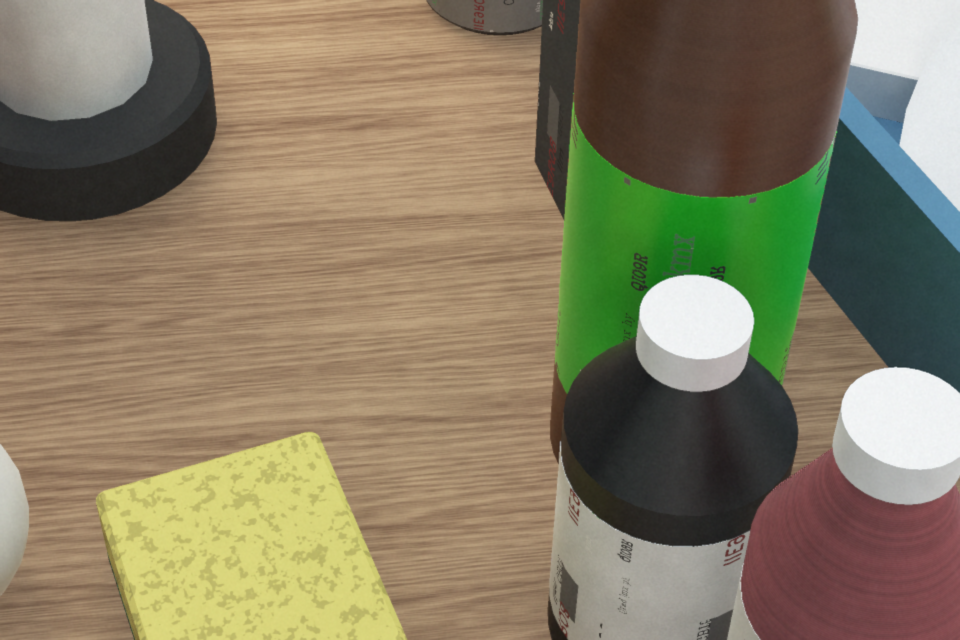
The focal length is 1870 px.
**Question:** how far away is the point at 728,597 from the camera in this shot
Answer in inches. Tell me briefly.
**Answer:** 21.2 inches or so.

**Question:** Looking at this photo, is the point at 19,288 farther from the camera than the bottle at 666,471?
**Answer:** yes

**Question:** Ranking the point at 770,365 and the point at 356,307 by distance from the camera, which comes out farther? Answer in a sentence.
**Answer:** The point at 356,307 is deeper.

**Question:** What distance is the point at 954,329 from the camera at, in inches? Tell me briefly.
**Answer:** Approximately 24.5 inches.

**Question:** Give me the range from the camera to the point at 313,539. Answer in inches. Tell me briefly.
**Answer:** Maybe 22.6 inches.

